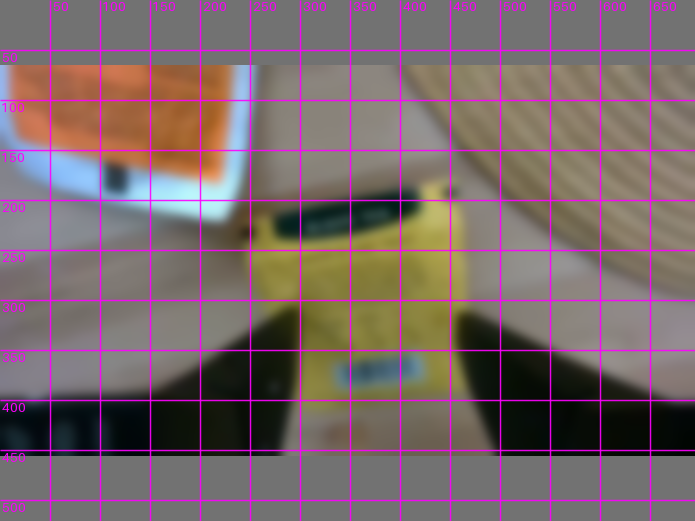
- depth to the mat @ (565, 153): 0.101m
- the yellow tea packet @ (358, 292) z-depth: 0.112m
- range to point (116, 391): 0.133m
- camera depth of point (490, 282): 0.118m
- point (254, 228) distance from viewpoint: 0.106m
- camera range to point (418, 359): 0.122m
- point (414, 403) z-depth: 0.138m
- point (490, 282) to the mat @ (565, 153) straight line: 0.044m
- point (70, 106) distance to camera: 0.092m
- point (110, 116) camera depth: 0.093m
